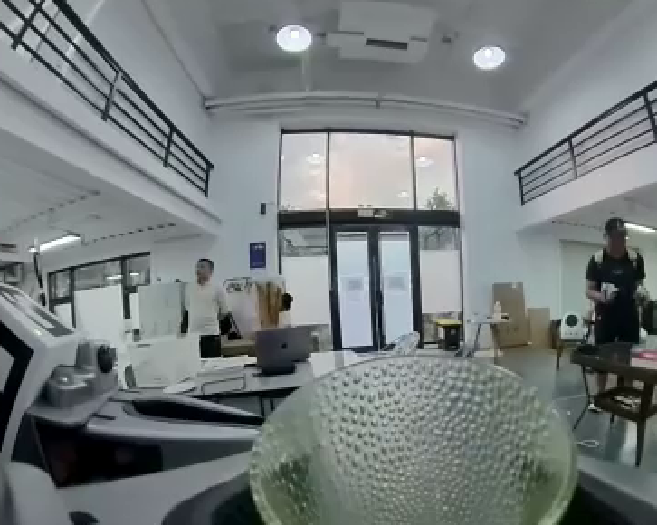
Q: Which of pixel 218,299 and pixel 286,306 is at the greater distance from the camera?
A: Pixel 286,306.
Q: Looking at this photo, what's the depth of pixel 332,343?
A: 12.28 meters.
Q: How far is pixel 598,176 located from pixel 321,312?
A: 12.41 meters.
Q: Given 9 meters, is pixel 321,312 nearer the camera than that?
A: No.
Q: distance from camera to pixel 281,243?
A: 13.01 meters.
Q: How far are pixel 332,343 and pixel 286,306 from each other?
A: 3.04 meters.
Q: Tell which is farther away: pixel 598,176 or pixel 234,187.
A: Pixel 234,187.
Q: Determine the distance from pixel 234,187 to pixel 218,299.
A: 5.80 meters.
